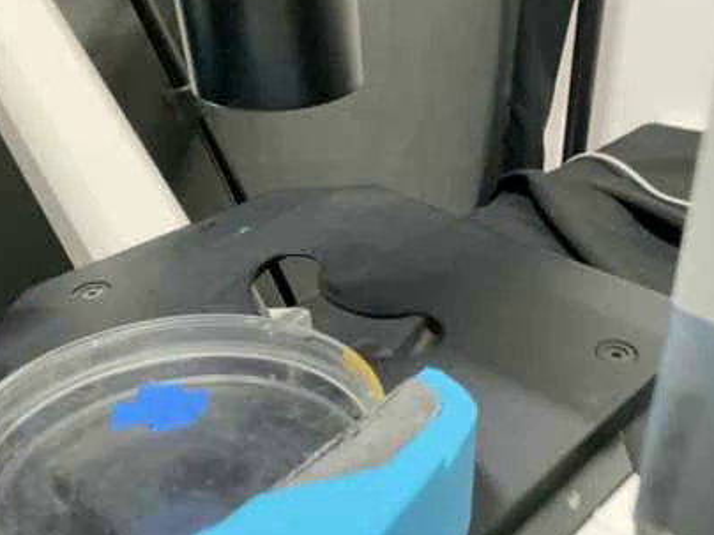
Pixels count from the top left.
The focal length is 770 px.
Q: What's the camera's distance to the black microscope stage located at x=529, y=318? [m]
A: 0.251 metres
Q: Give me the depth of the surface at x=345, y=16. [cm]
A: 19.9 centimetres
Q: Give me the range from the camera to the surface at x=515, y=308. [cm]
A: 25.8 centimetres
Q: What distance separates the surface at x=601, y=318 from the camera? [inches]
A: 9.6 inches
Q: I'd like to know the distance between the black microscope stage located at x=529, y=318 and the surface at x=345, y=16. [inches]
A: 4.4 inches
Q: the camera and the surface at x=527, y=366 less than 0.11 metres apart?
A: Nope
